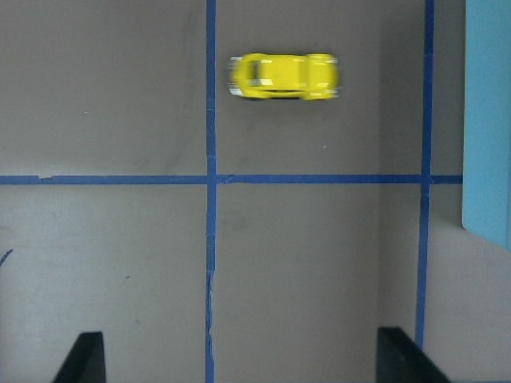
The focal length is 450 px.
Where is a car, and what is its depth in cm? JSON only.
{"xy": [261, 76], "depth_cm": 46.7}
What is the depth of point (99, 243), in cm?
50.0
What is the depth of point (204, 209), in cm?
49.8
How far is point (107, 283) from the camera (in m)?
0.503
